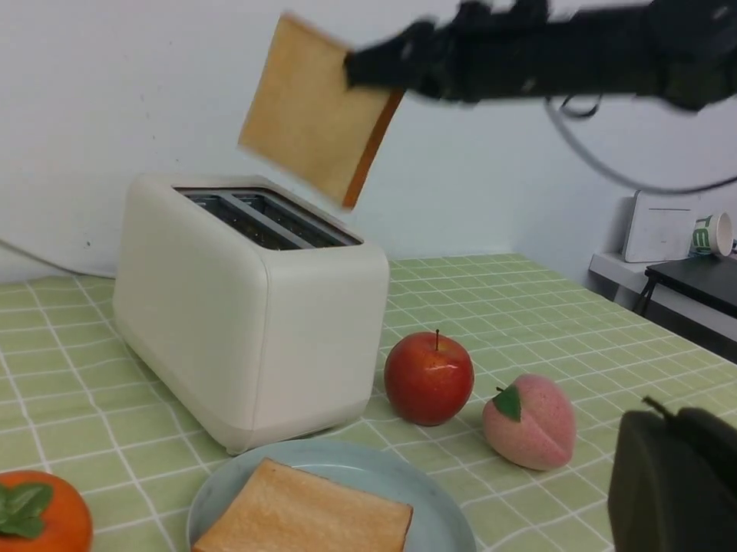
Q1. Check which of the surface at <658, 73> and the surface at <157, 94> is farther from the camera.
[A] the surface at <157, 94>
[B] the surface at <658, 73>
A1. [A]

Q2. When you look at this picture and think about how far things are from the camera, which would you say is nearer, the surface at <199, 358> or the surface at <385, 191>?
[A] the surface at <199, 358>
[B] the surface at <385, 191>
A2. [A]

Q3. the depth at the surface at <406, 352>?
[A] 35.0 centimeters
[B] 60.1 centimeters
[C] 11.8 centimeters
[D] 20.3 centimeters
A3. [B]

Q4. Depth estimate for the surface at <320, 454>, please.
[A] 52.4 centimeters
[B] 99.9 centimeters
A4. [A]

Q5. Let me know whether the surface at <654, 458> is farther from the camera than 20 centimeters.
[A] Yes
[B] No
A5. [B]

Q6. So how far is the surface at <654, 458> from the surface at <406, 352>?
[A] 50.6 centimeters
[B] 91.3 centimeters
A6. [A]

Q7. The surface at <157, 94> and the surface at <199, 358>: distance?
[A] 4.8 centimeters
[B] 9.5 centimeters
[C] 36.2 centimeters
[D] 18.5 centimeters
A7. [C]

